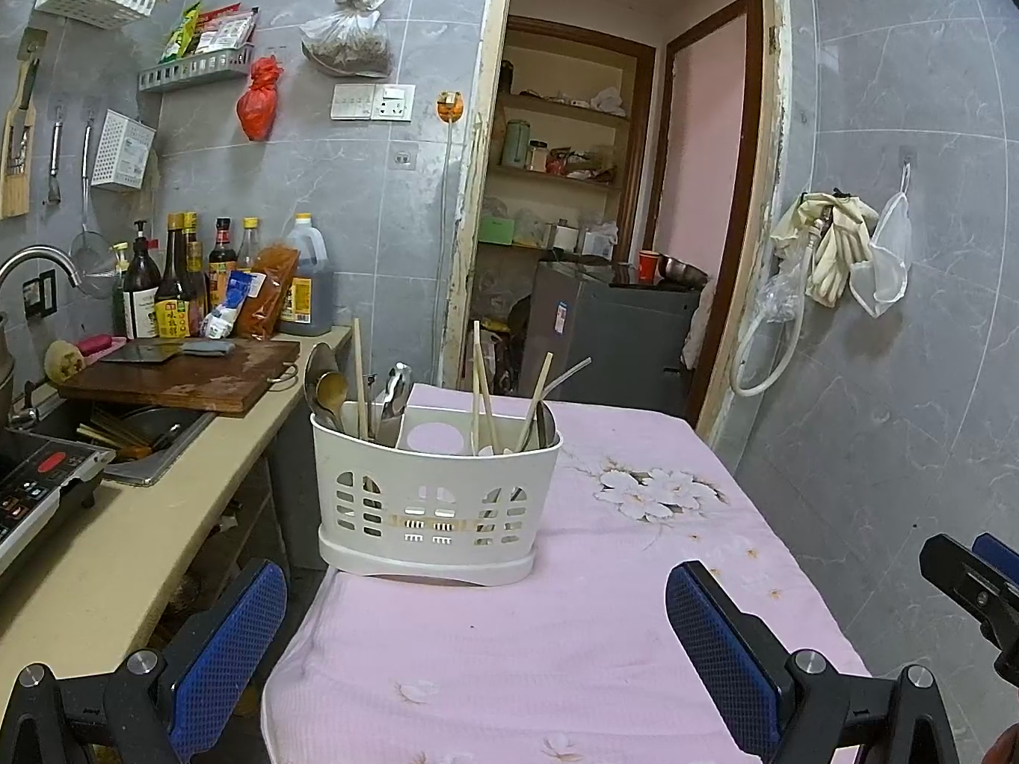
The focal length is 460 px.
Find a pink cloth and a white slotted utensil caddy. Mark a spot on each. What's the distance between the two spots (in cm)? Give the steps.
Pink cloth: at (535, 729), depth ≈ 24.4 cm
White slotted utensil caddy: at (402, 510), depth ≈ 33.2 cm
Difference across the image ≈ 15.8 cm
Depth difference = 33.2 - 24.4 = 8.8 cm
Total distance = √(difference across the image² + depth difference²) = √(15.8² + 8.8²) = 18.1 cm
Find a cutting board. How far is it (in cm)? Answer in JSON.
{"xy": [223, 386], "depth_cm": 56.4}
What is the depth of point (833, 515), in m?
0.767
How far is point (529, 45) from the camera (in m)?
1.674
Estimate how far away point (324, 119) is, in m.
0.761
